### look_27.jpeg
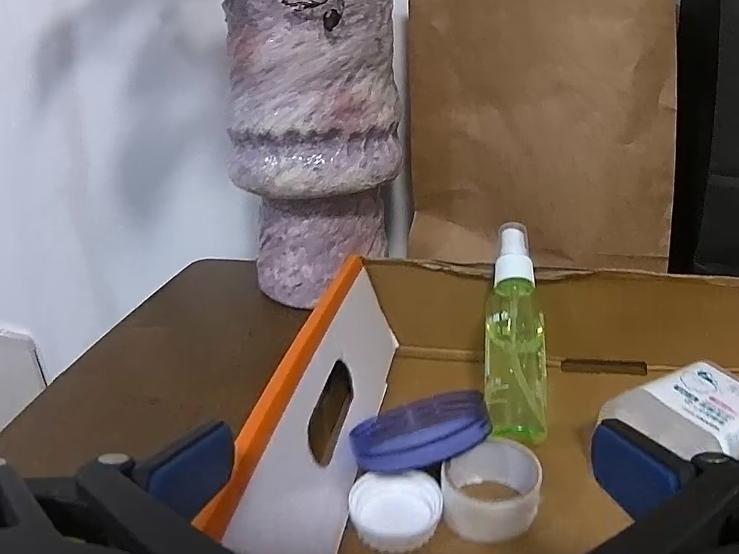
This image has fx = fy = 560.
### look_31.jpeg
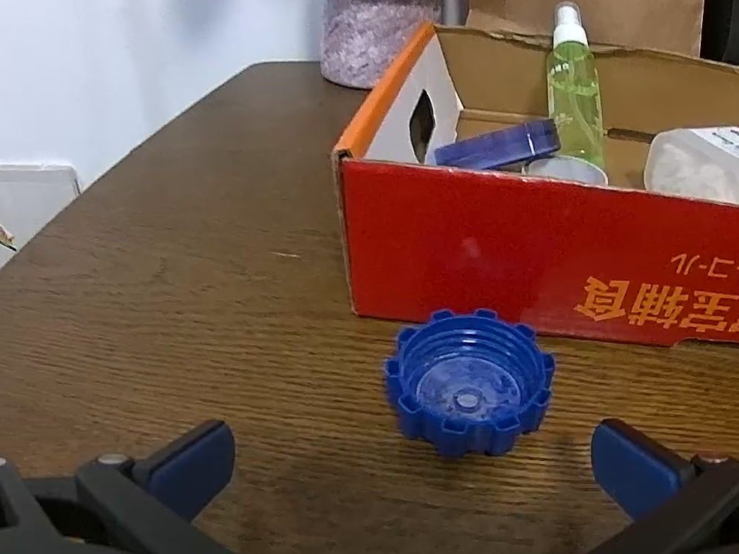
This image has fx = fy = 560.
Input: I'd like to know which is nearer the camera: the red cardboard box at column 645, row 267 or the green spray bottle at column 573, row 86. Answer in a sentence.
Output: Checking the red cardboard box at column 645, row 267 against the green spray bottle at column 573, row 86, the one with less depth is the red cardboard box.
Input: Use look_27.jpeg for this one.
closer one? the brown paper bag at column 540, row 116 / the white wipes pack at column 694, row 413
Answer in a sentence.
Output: Weighing the brown paper bag at column 540, row 116 against the white wipes pack at column 694, row 413 for camera distance, the nearer is the white wipes pack.
